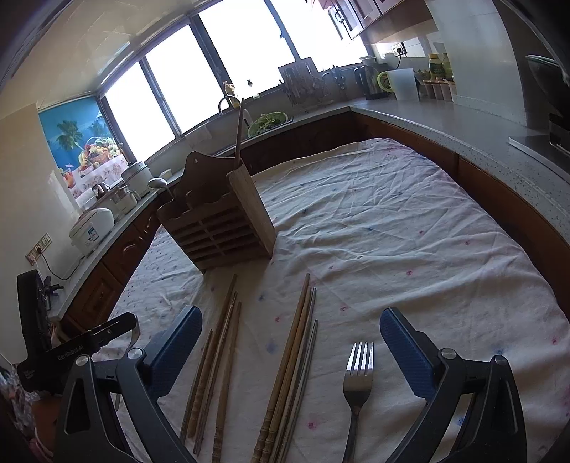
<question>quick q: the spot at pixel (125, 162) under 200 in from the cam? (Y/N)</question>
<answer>Y.</answer>
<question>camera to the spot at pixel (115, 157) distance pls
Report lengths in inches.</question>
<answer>Approximately 64.7 in.</answer>
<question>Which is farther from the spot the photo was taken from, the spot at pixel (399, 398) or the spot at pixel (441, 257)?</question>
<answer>That would be the spot at pixel (441, 257).</answer>
